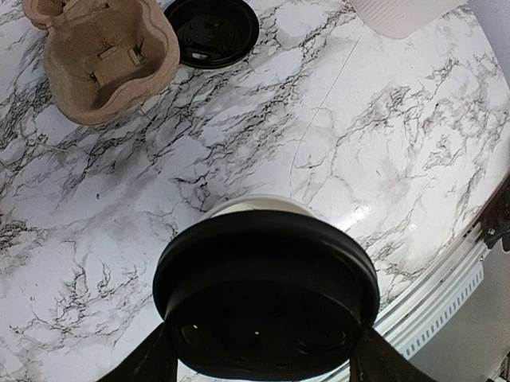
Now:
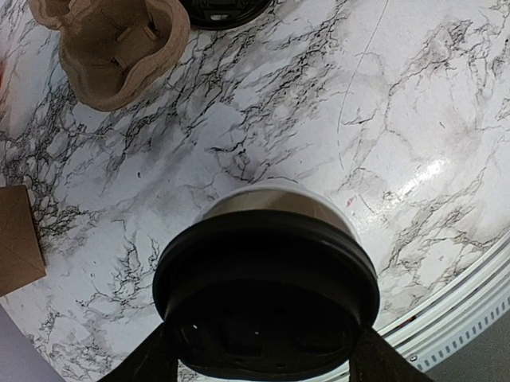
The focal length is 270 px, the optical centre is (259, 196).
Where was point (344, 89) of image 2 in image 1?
[299, 137]
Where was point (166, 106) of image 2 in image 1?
[135, 131]
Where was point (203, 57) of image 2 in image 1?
[178, 91]
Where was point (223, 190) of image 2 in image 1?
[182, 219]
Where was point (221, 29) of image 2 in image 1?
[199, 67]
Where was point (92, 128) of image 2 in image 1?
[54, 141]
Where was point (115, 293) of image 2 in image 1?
[56, 320]
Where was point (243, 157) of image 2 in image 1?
[204, 189]
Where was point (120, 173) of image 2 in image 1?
[78, 192]
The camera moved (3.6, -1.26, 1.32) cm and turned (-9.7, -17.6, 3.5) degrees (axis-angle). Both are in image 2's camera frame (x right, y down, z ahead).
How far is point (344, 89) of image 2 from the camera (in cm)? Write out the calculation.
In image 1: (299, 137)
Lens distortion: too large to triangulate
Depth by eye ≈ 20.1 cm
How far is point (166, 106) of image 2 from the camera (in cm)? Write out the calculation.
In image 1: (135, 131)
Lens distortion: too large to triangulate
Depth by eye ≈ 21.7 cm
